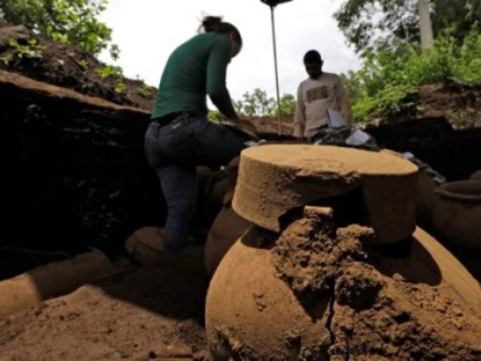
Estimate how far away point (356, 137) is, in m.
2.689
